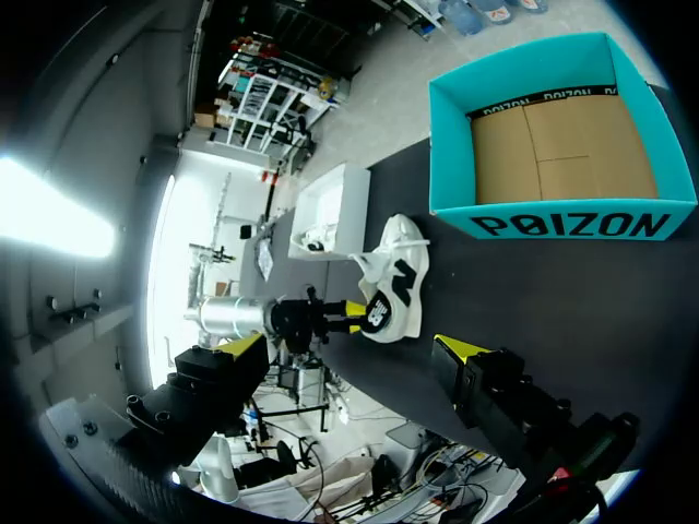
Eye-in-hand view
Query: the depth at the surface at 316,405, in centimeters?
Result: 195.2 cm
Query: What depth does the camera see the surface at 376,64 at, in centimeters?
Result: 235.3 cm
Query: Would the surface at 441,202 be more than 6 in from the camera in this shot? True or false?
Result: true
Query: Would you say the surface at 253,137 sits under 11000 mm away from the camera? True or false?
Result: true
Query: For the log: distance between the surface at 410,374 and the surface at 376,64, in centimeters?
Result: 348.0 cm
